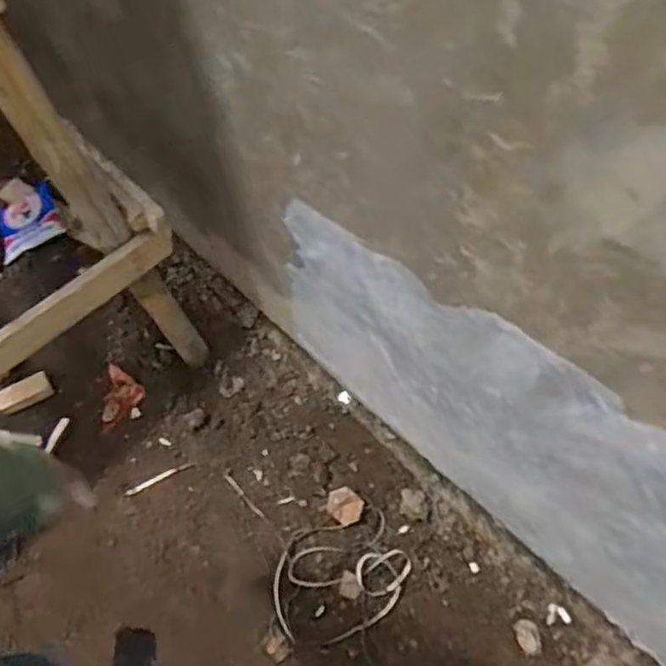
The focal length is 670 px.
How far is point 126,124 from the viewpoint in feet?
3.802

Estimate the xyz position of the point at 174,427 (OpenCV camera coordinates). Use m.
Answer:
(-0.328, 0.193, 1.387)

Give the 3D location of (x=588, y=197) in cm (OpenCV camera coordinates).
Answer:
(22.1, -11.9, 59.5)

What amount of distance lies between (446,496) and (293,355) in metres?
0.413

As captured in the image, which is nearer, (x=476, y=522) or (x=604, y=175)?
(x=604, y=175)

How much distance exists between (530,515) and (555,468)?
213 millimetres

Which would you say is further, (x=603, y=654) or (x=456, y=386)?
(x=603, y=654)

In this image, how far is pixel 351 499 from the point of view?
53.14 inches

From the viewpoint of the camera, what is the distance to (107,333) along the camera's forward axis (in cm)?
143.3

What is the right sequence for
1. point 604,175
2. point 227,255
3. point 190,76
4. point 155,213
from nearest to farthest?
point 604,175, point 190,76, point 155,213, point 227,255

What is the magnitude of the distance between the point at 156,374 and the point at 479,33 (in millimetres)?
1058

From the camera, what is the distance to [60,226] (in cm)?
150.6

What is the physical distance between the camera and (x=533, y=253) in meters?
0.699

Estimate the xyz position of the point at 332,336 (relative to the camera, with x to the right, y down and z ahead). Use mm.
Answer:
(-3, 5, 1241)

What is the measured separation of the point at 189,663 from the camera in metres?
1.245

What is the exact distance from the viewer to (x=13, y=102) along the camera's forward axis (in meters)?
0.795

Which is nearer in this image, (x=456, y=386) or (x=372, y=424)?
(x=456, y=386)

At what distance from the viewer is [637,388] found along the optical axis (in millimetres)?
732

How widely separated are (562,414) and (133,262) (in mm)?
680

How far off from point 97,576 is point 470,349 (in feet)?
2.772

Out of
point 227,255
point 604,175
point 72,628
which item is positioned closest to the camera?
point 604,175

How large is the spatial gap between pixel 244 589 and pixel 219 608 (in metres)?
0.057

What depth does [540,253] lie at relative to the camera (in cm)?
69.1
